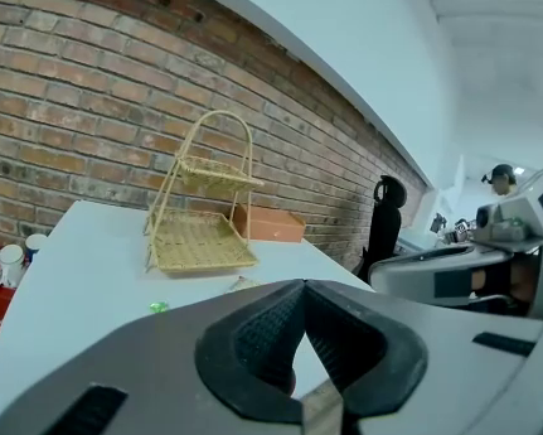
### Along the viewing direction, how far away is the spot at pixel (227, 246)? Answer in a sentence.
It's about 51.2 centimeters away.

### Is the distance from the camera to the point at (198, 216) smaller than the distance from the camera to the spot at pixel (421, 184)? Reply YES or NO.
YES

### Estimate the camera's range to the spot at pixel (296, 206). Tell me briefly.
91.3 centimeters, roughly.

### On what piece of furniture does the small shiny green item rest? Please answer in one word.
Table

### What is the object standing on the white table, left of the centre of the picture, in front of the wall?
A two-tier woven stand

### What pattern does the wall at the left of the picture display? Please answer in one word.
Brick

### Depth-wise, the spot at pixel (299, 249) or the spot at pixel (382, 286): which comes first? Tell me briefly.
The spot at pixel (382, 286).

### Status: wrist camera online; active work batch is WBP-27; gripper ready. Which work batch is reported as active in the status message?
WBP-27

